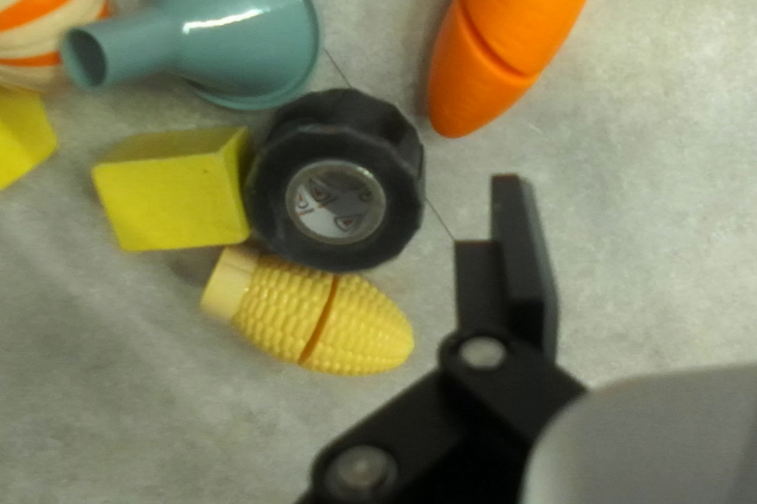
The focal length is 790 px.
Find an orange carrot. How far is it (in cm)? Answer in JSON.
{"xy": [513, 23], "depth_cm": 21.5}
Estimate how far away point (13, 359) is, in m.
0.32
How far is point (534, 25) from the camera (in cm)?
21.6
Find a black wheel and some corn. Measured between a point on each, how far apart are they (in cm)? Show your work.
Black wheel: at (335, 180), depth ≈ 24.4 cm
Corn: at (310, 315), depth ≈ 26.7 cm
Difference across the image ≈ 4.7 cm
Depth difference = 26.7 - 24.4 = 2.3 cm
Straight-line distance = sqrt(difference across the image^2 + depth difference^2) = sqrt(4.7^2 + 2.3^2) = 5.2 cm
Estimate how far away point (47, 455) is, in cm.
34.6
